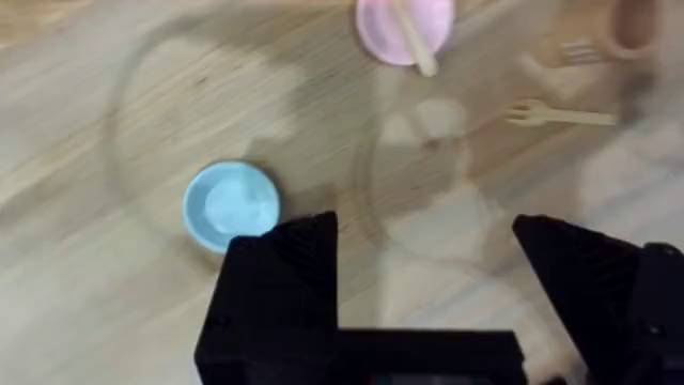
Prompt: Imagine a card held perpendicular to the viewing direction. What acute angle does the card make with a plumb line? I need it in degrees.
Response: About 73 degrees.

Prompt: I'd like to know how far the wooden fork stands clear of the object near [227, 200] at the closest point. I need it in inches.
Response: About 9in.

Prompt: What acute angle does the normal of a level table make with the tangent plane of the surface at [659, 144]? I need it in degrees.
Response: About 90 degrees.

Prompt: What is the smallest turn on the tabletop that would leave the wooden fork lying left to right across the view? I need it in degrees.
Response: About 0 degrees.

